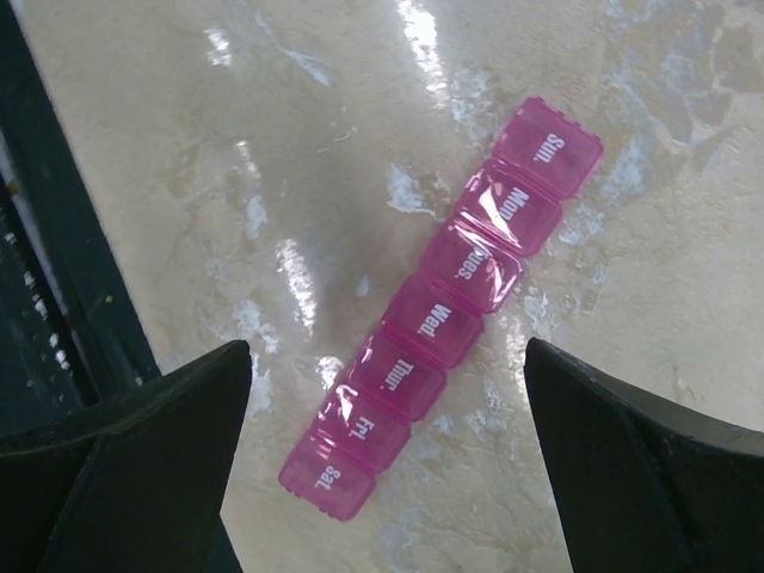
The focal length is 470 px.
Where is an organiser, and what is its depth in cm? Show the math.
Position in the image: (507, 211)
Edges: (311, 501), (568, 121)
Size in pixels = √((568 − 311)² + (501 − 121)²) = 459 px
Real size ≈ 19.6 cm
Depth = focal length × real size ÷ size in pixels = 470 × 19.6 ÷ 459 = 20.1 cm
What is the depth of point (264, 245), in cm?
22.0
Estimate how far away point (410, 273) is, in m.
0.219
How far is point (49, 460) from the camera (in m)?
0.061
